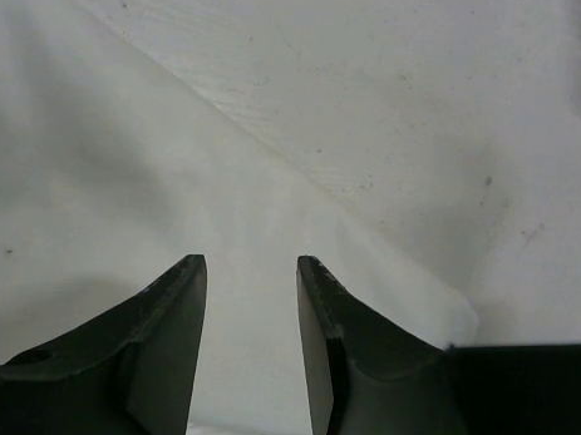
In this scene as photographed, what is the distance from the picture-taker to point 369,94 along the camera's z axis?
274 mm

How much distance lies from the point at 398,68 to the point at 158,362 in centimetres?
24.5

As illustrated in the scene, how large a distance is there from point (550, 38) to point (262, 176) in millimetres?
339

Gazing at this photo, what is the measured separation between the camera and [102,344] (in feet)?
0.262

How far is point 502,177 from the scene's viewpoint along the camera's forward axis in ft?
1.233

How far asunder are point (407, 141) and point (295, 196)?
96 millimetres

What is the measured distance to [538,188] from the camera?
0.417 meters

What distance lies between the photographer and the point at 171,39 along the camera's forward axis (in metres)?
0.194

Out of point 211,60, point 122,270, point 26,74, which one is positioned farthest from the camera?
point 211,60

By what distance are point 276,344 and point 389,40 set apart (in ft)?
0.596

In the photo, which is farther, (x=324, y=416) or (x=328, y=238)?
(x=328, y=238)

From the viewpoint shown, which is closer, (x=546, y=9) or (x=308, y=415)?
(x=308, y=415)

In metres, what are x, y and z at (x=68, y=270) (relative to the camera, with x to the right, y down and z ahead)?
(-0.079, 0.019, 0.170)

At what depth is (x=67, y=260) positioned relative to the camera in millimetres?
169

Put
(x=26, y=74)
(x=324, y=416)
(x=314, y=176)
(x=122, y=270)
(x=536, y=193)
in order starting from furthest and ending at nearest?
(x=536, y=193)
(x=314, y=176)
(x=122, y=270)
(x=26, y=74)
(x=324, y=416)

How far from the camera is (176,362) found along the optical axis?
0.361 ft

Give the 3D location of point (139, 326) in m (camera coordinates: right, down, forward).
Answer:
(-0.028, 0.020, 0.089)

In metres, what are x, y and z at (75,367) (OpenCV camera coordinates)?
(-0.029, 0.021, 0.065)

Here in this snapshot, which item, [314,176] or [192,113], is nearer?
[192,113]

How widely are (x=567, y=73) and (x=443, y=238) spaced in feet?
0.808

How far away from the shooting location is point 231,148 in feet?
0.700

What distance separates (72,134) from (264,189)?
8.8cm

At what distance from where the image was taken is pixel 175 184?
0.644 ft
